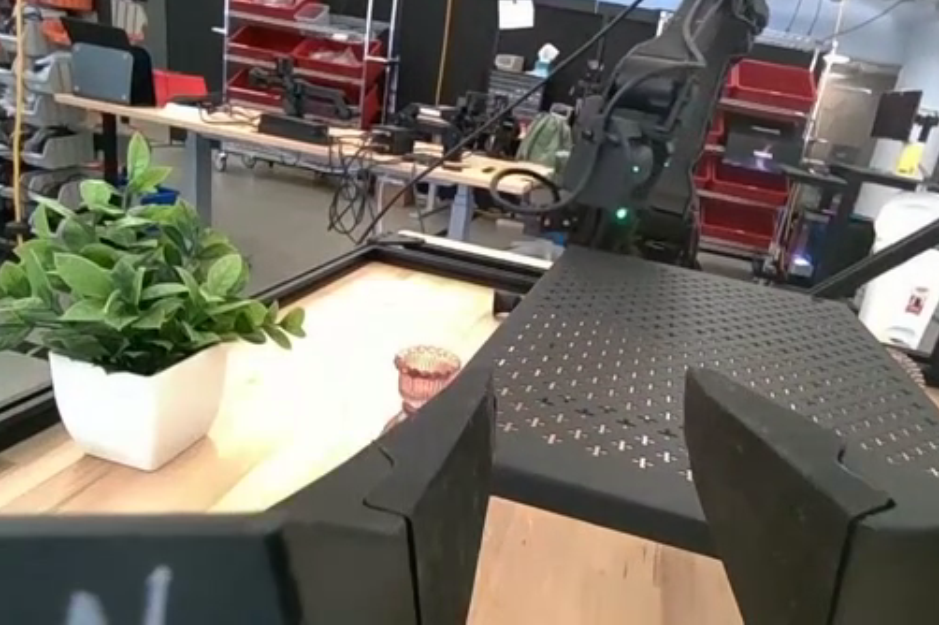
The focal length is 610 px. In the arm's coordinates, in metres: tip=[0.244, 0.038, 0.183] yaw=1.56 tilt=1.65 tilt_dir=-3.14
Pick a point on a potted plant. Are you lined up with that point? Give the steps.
Potted plant: at (115, 296)
Spot straight below the gripper: below the picture
Error right in the picture: about -0.196 m
Error up in the picture: about 0.165 m
Picture right, in the arm's axes = (cos(yaw), sin(yaw)) = (cos(1.56), sin(1.56)) = (0.011, 1.000)
Picture up, in the arm's axes = (-sin(yaw), cos(yaw)) = (-1.000, 0.011)
Move = error right * picture right + error up * picture up = -0.196 * (0.011, 1.000) + 0.165 * (-1.000, 0.011) = (-0.167, -0.194) m
Target = tip + move = (0.244, 0.038) + (-0.167, -0.194) = (0.077, -0.156) m
Distance to move = sqrt((-0.167)^2 + (-0.194)^2) = 0.256 m
Lined up (within 0.02 m)? 0.256 >= 0.02, so no
